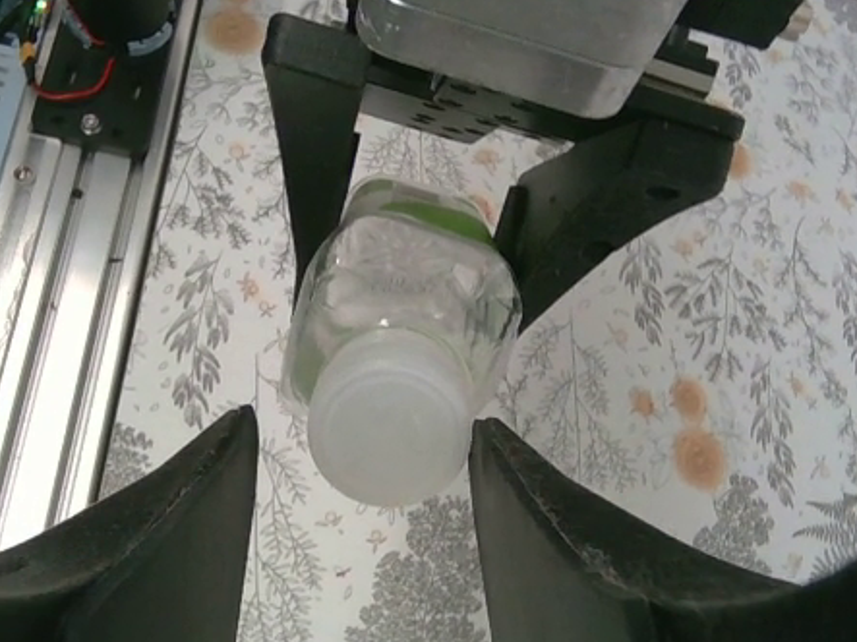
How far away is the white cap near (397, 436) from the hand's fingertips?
about 0.7 cm
